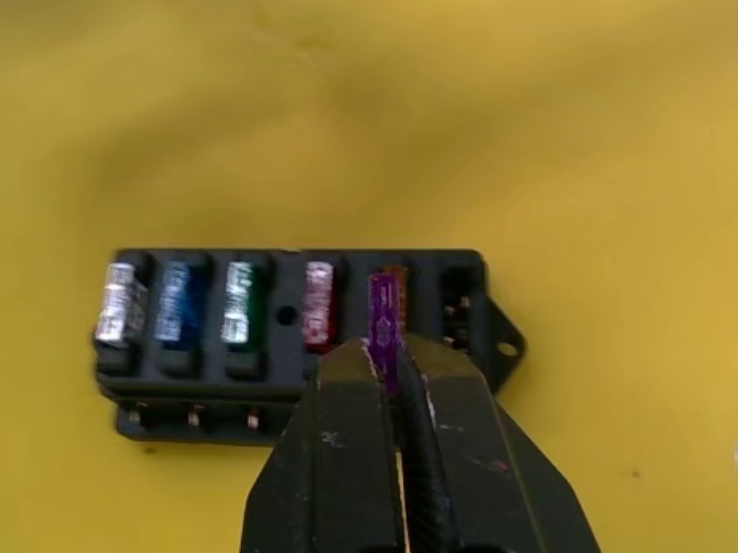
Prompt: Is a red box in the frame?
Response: No

